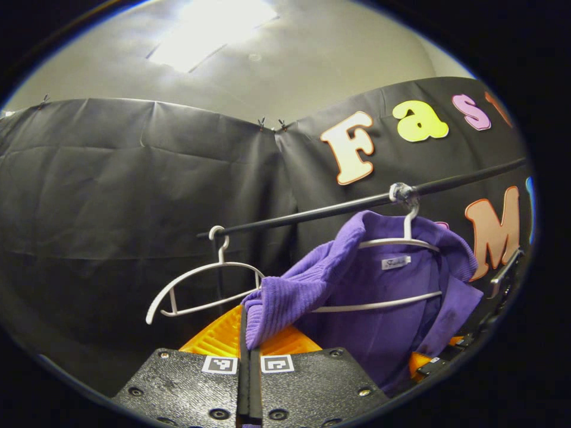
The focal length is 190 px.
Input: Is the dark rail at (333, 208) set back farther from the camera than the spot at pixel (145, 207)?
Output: no
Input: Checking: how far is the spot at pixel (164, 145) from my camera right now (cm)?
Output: 51 cm or so.
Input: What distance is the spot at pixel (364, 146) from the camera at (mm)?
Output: Close to 690 mm.
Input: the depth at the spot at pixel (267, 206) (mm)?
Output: I'd say 787 mm.
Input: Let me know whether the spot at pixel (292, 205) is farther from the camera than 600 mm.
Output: yes
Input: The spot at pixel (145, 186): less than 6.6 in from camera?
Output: no
